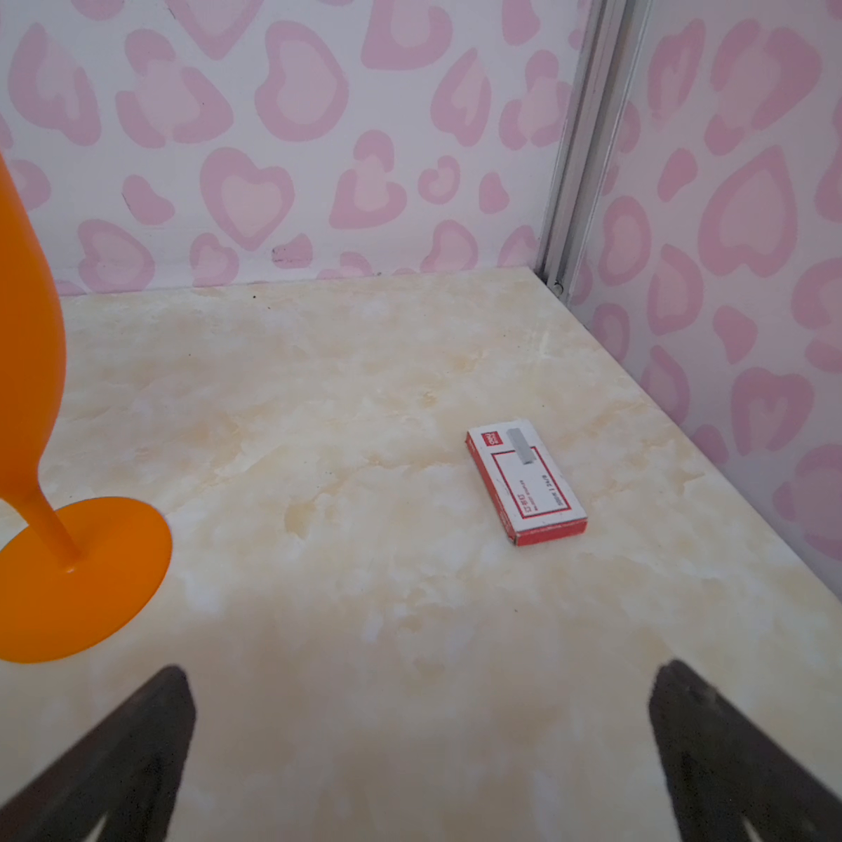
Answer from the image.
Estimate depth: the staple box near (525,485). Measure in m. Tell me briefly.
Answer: The staple box near (525,485) sits 0.246 metres from the camera.
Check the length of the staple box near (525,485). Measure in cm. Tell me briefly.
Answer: Along its longest axis, the staple box near (525,485) measures 7.1 centimetres.
